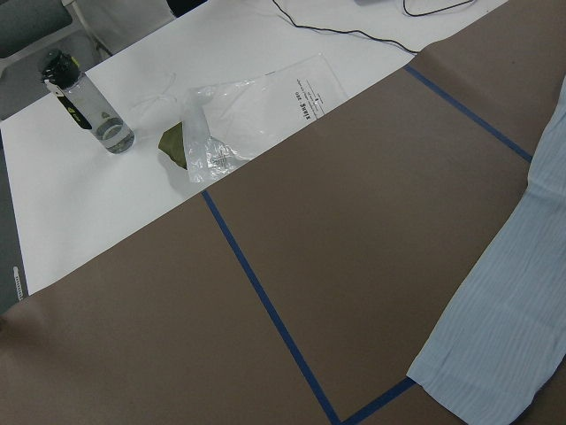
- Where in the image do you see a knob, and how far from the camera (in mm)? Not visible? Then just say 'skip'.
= skip
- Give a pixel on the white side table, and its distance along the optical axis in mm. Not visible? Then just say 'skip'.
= column 79, row 204, 871 millimeters
